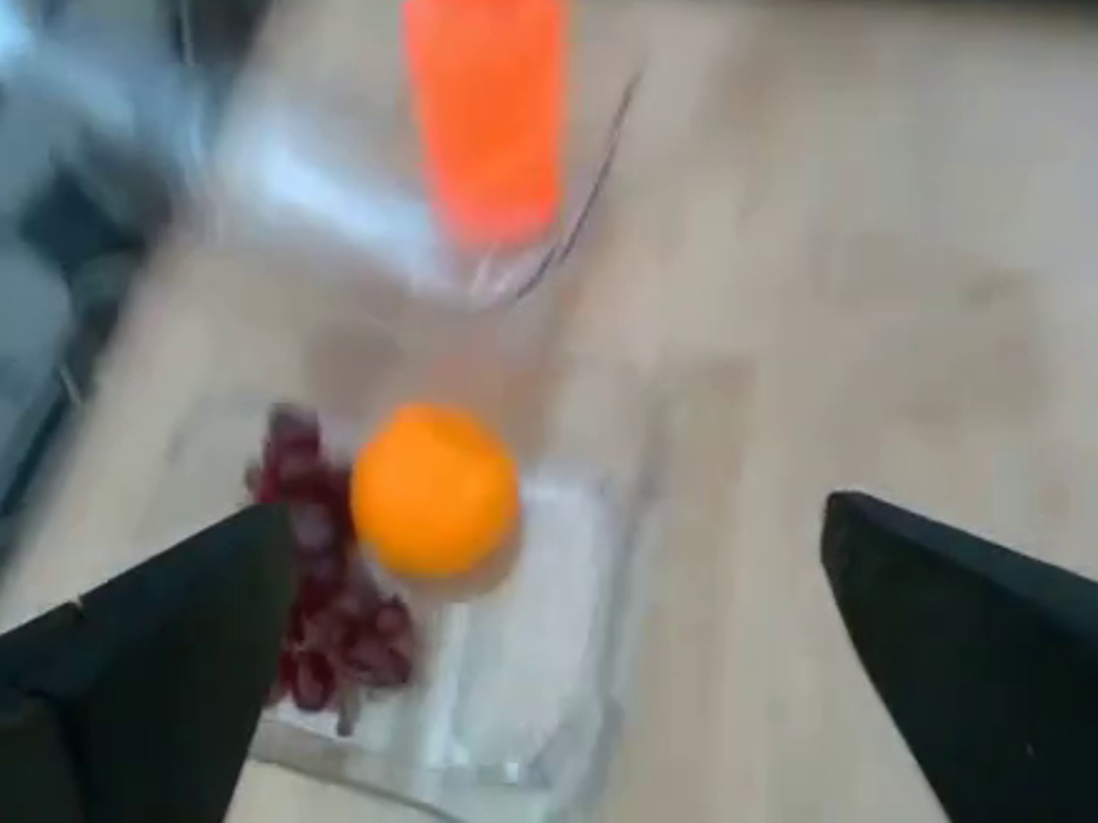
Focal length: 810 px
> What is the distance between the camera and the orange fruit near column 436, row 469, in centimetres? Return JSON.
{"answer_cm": 33.5}
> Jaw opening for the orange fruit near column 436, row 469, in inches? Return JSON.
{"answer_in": 2.8}
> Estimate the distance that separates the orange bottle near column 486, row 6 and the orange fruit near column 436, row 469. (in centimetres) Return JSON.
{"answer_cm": 19.1}
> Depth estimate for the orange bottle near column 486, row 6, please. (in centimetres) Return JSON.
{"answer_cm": 33.1}
